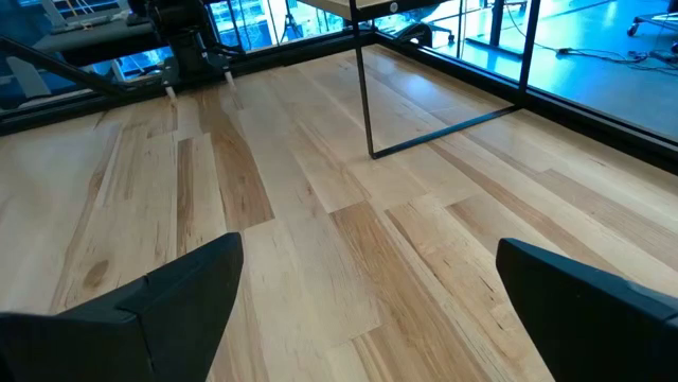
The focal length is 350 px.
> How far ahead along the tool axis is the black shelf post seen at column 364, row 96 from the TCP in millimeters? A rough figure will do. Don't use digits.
two hundred forty-five millimetres
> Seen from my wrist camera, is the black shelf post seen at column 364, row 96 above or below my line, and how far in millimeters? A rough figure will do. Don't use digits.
twenty-five millimetres up
